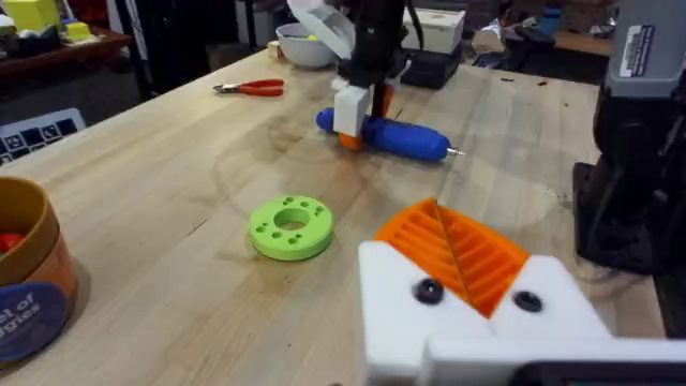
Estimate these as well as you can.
> Which is further into the scene, the point at 104,117 or the point at 630,284?
A: the point at 104,117 B: the point at 630,284
A
> Give me the depth of the point at 57,83.
A: 68in B: 128in C: 241in D: 454in
B
> Measure how far the point at 369,204 and the point at 347,112 are from each other.
A: 3in B: 5in C: 2in
B
> Distance from camera to the point at 369,204: does it exceed 40in?
A: No B: Yes
A
> The point at 593,156 vs the point at 347,112: is the first one nearer the camera?
A: No B: Yes
A
> Estimate the real-world distance between the point at 630,284 and the point at 543,222.
A: 4in B: 8in
A
> Give me the range from the camera to the point at 543,222.
A: 34in B: 18in C: 10in
B
